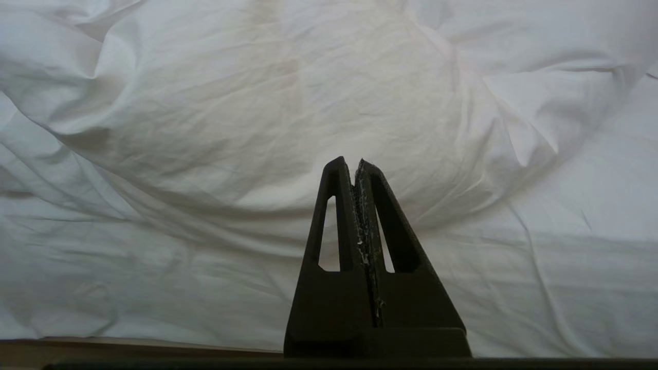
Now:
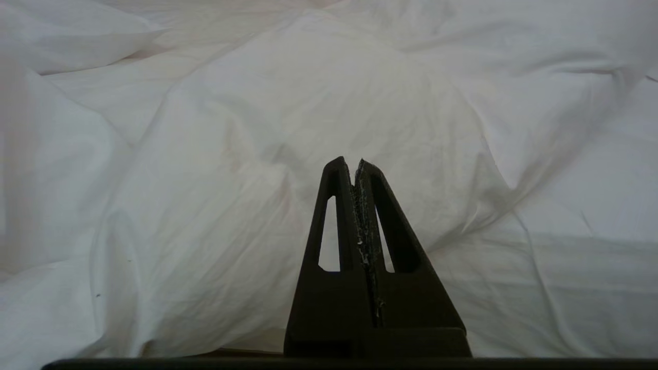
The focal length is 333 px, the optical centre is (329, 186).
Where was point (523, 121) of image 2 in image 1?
[523, 119]
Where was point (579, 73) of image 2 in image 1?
[580, 71]
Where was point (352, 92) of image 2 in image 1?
[351, 89]
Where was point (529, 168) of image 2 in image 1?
[529, 167]
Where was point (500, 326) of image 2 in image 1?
[500, 325]
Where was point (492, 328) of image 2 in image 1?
[491, 327]
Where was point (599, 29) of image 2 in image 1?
[601, 26]
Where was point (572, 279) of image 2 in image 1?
[572, 278]
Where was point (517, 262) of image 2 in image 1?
[517, 261]
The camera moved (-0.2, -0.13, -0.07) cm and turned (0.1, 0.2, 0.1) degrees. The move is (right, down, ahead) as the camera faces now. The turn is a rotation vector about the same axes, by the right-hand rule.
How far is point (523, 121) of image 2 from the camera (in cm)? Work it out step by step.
In image 1: (523, 119)
Lens distortion: small
Without the rotation = (523, 119) rotated by (-0.1, -0.2, -0.1) degrees = (521, 119)
Parallax in x = 521 - 523 = -2 px, too small to triangulate
Estimated depth: about 31.3 cm
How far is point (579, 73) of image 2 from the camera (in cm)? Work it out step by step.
In image 1: (580, 71)
Lens distortion: small
Without the rotation = (580, 71) rotated by (-0.1, -0.2, -0.1) degrees = (578, 72)
Parallax in x = 578 - 579 = -1 px, too small to triangulate
Estimated depth: about 35.6 cm
